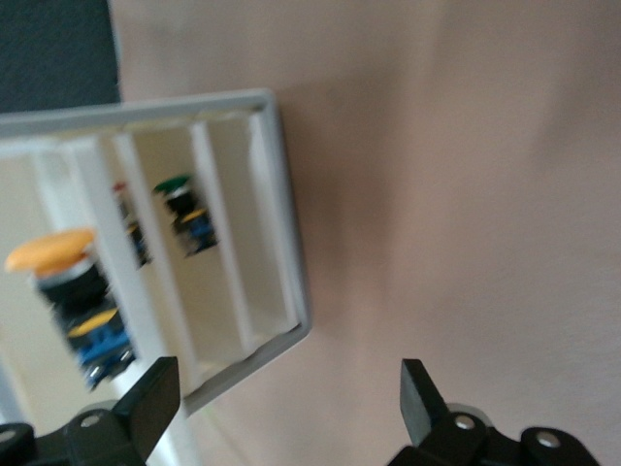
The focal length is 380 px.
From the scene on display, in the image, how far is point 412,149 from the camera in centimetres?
29.0

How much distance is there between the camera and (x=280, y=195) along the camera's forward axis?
15.96 inches

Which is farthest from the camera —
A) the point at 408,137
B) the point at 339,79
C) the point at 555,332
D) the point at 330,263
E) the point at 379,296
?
the point at 330,263

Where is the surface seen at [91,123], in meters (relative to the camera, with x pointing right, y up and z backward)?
(-0.161, 0.082, -0.271)

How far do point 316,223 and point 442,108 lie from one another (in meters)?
0.178

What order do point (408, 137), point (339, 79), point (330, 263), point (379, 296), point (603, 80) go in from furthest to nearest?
1. point (330, 263)
2. point (379, 296)
3. point (339, 79)
4. point (408, 137)
5. point (603, 80)

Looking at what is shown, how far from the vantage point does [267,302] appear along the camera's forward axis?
0.475 metres

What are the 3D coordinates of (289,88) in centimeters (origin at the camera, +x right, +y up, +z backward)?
(-2.3, 14.5, -36.7)

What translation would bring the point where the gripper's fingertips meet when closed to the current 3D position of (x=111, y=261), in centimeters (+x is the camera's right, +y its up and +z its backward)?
(-11.4, 4.7, -6.5)

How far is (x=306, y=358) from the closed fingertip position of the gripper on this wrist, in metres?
0.344

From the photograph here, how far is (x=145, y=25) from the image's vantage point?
1.771 ft

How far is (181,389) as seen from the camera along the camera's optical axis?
369mm

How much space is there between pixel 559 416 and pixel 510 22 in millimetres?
266

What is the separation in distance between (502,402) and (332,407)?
9.52 inches

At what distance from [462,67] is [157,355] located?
28.0cm

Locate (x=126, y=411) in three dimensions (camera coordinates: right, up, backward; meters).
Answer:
(-0.057, -0.053, -0.114)

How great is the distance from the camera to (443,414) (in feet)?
0.369

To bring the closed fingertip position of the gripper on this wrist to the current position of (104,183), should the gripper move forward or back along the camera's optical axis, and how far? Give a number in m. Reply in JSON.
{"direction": "forward", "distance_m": 0.059}

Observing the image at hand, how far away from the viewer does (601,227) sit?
8.53 inches

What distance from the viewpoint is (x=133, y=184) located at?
0.305 metres

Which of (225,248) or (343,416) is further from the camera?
(343,416)

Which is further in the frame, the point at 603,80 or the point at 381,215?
the point at 381,215

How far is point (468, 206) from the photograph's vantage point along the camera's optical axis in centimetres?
27.1

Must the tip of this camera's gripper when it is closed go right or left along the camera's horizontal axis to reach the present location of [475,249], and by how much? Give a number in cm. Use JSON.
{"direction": "right", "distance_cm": 13.0}

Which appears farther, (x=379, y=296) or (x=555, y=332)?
(x=379, y=296)

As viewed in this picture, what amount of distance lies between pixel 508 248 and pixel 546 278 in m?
0.030

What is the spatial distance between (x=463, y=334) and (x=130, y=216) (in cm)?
30.7
